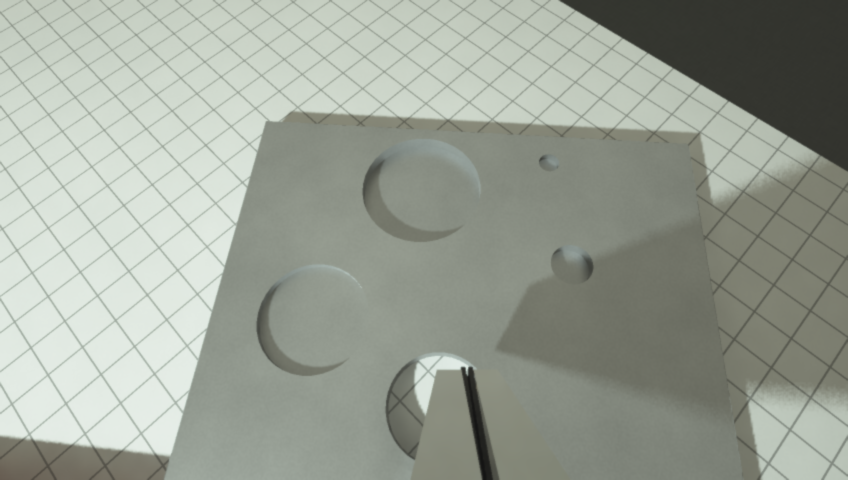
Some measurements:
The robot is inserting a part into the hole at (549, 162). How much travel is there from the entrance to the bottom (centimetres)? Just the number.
0.3
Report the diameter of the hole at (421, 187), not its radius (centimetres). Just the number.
4.7
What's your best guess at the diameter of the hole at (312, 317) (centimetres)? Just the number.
4.0
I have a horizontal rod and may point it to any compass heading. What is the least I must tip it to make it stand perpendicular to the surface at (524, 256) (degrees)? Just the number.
90
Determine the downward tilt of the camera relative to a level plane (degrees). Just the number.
67
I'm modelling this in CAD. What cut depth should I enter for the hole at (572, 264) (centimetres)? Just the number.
0.5
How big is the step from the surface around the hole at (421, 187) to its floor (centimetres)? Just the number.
0.5
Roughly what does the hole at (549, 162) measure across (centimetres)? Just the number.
0.8
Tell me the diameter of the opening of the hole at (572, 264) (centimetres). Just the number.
1.5
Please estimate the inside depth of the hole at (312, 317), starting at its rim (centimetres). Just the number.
0.3
